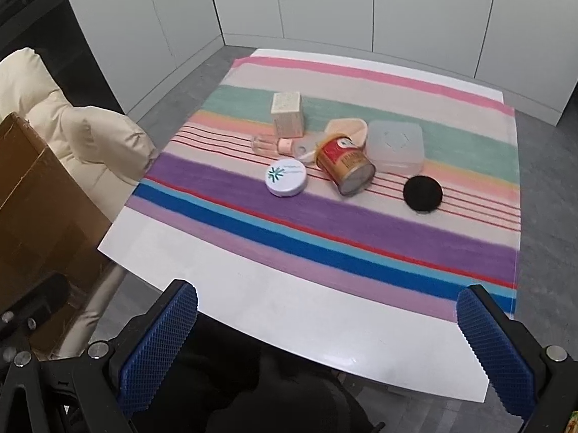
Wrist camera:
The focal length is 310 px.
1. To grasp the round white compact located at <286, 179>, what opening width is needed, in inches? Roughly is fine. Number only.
2
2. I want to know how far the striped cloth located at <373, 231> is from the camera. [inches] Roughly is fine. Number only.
15
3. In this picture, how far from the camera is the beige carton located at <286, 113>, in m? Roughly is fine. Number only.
0.44
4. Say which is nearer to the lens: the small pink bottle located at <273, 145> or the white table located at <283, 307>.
white table
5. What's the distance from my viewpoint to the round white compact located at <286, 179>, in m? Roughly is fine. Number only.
0.41
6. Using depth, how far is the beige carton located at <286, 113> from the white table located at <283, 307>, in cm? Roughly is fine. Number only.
27
